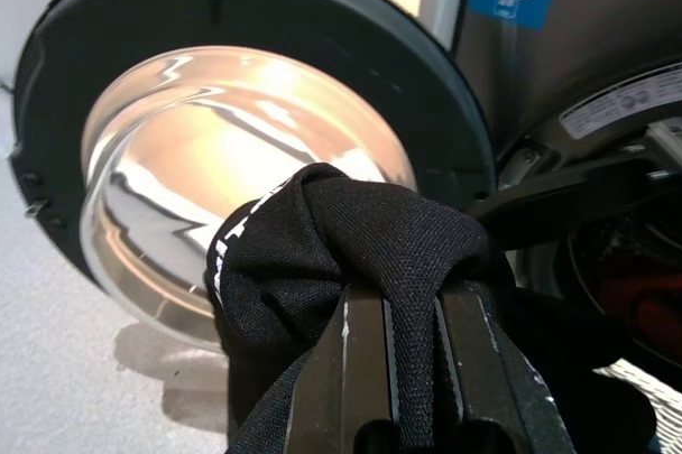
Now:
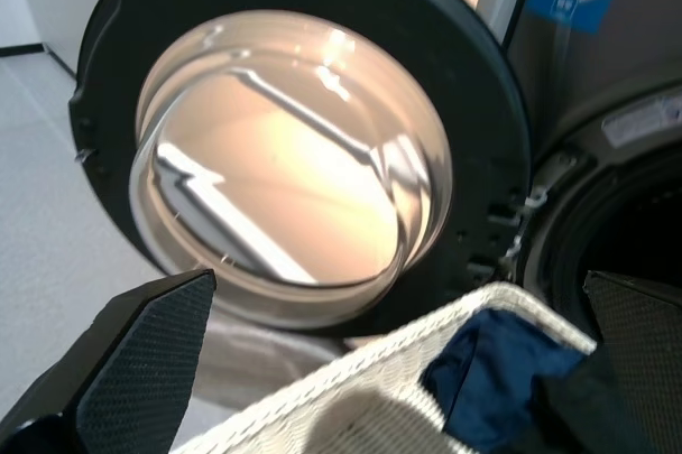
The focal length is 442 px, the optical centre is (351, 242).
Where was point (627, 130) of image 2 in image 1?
[586, 122]
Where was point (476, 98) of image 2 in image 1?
[428, 109]
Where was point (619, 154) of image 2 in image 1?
[581, 146]
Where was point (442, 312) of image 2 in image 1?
hidden
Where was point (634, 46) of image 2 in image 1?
[582, 39]
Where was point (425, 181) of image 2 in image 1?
hidden
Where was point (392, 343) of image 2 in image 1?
hidden
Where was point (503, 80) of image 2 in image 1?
[453, 88]
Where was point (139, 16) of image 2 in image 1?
[66, 64]
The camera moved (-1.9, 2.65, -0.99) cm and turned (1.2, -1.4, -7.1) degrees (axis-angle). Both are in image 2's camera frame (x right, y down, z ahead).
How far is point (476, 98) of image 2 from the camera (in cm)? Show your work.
In image 1: (428, 109)
Lens distortion: small
Corrected for the turn = (428, 109) rotated by (-1.2, 1.4, 7.1) degrees = (454, 130)
Parallax in y = 130 - 98 = 32 px
Pixels from centre = 130 - 242 = -112 px
Depth = (focal length · move down - pixels from centre · move ahead) / parallax = (442 · 2.65 - (-112) · (-0.99)) / 32 = (1171.3 - 110.88) / 32 = 1060.42 / 32 = 33.1 cm
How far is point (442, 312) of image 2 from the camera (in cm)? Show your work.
In image 1: hidden, so can't triangulate
Estimated depth ≈ 41.1 cm
